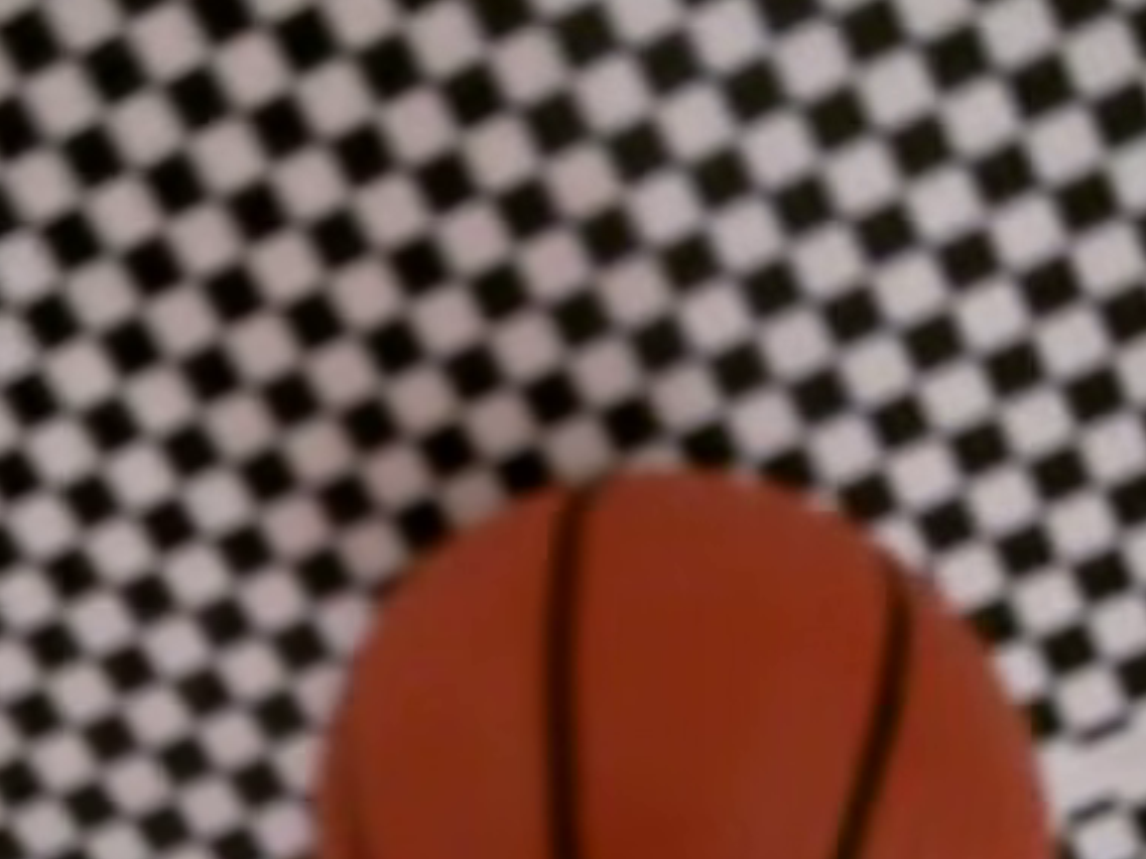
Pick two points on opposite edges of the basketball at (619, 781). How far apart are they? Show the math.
Real size ≈ 5.4 cm
Opposite edges: (322, 781), (1038, 781)
Size in the image = 1038 − 322 = 716 px
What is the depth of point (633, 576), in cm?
7.9
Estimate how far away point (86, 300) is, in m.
0.121
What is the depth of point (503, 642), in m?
0.078
